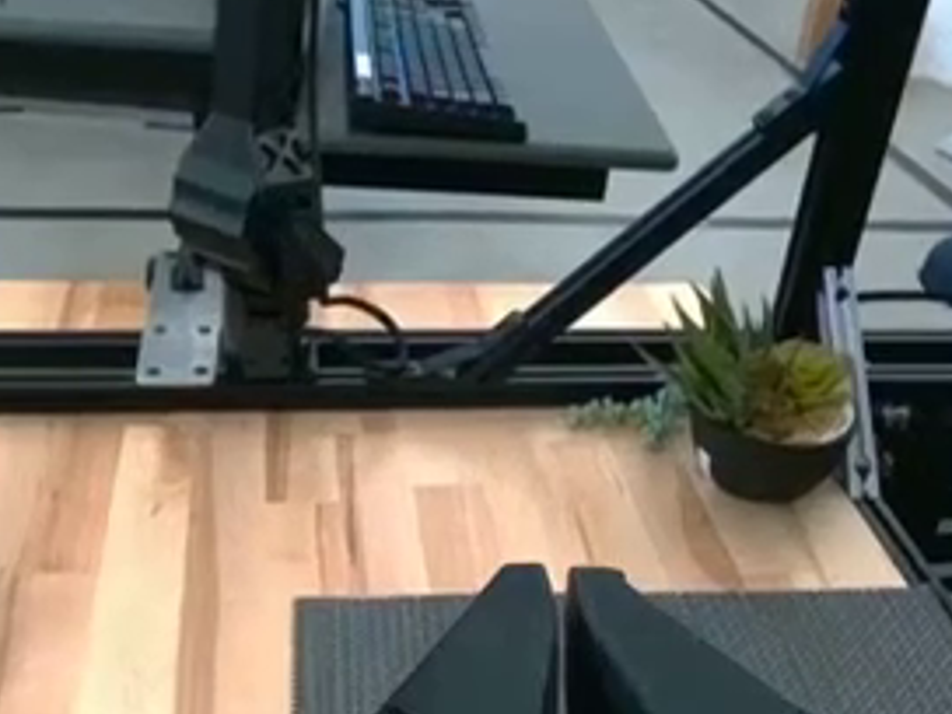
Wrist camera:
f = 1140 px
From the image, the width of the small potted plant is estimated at 0.120 meters.
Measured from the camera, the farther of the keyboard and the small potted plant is the keyboard.
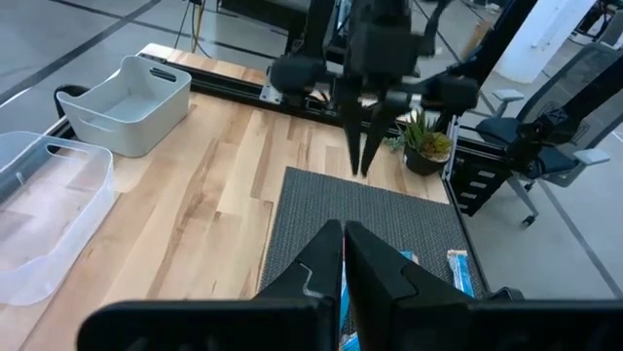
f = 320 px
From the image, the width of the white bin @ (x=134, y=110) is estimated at 0.222 meters.
